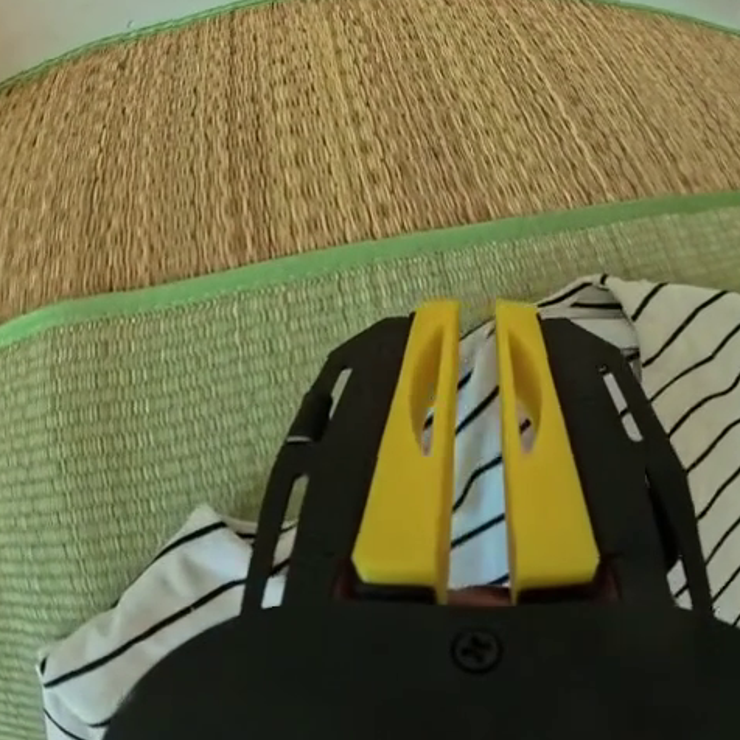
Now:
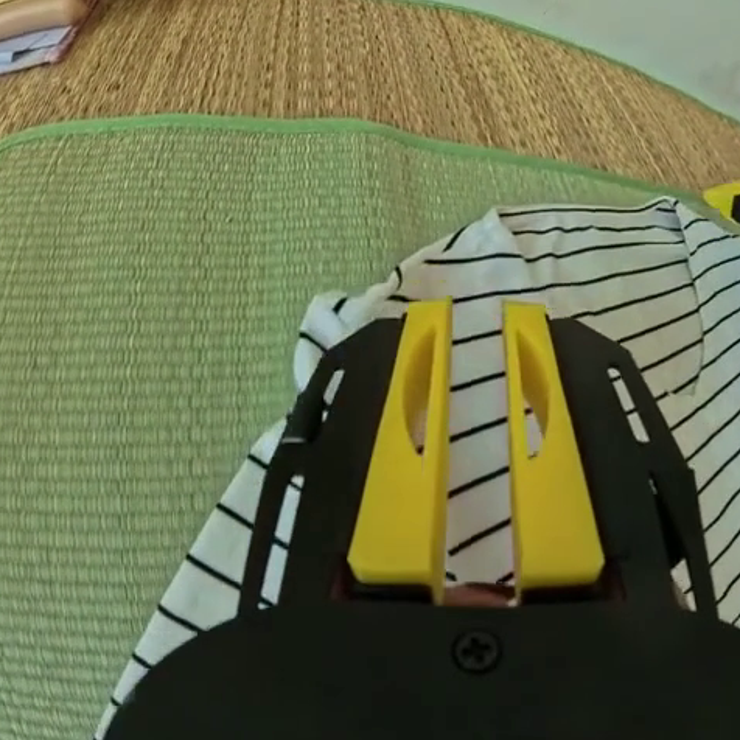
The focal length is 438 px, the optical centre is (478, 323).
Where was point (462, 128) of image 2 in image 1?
[195, 232]
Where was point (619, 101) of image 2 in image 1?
[535, 56]
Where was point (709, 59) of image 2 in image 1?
out of view
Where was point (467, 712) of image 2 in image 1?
on the gripper
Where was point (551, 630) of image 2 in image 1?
on the gripper
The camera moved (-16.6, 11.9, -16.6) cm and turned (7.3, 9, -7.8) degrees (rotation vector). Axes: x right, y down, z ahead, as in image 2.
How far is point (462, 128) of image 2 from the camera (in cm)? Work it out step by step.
Match in image 1: (195, 232)
Lens distortion: too large to triangulate
Depth ≈ 35.4 cm
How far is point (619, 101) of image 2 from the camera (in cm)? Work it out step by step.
Match in image 1: (535, 56)
Lens distortion: too large to triangulate
Depth ≈ 52.3 cm
